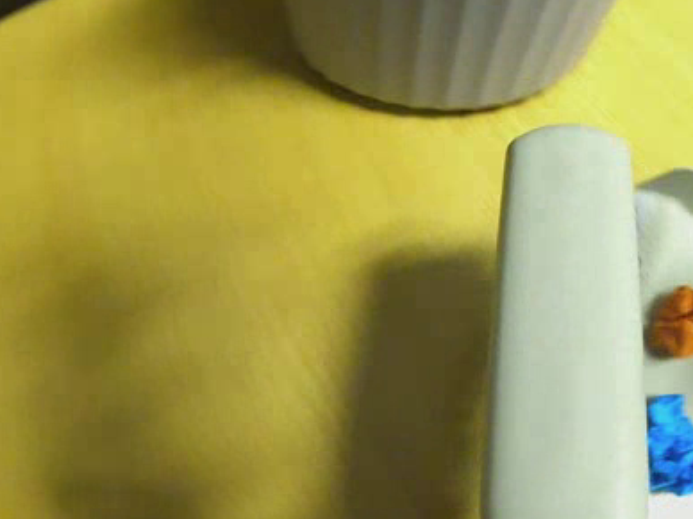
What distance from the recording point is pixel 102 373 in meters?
0.23

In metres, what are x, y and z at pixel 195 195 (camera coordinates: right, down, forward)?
(-0.075, -0.035, 0.271)

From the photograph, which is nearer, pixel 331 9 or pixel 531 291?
pixel 531 291

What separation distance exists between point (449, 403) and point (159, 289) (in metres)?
0.14

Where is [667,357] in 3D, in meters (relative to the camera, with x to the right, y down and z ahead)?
(0.123, 0.043, 0.192)

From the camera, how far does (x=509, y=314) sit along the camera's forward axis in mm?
116

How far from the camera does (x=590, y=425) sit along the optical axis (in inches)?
3.84

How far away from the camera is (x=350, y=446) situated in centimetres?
21.1

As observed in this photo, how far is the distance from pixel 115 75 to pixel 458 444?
301mm

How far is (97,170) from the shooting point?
0.936 feet

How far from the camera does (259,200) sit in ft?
0.88

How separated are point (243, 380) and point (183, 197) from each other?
10.5 cm

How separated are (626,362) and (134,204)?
242 mm

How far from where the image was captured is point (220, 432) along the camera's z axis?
0.22 meters

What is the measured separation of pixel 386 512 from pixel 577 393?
128mm

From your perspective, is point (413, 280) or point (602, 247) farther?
point (413, 280)

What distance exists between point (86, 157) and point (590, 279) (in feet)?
0.91

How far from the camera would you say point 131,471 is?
8.47 inches

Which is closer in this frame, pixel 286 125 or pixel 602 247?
pixel 602 247

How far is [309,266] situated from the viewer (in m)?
0.25

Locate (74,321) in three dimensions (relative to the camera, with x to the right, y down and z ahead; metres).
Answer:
(-0.133, 0.028, 0.249)
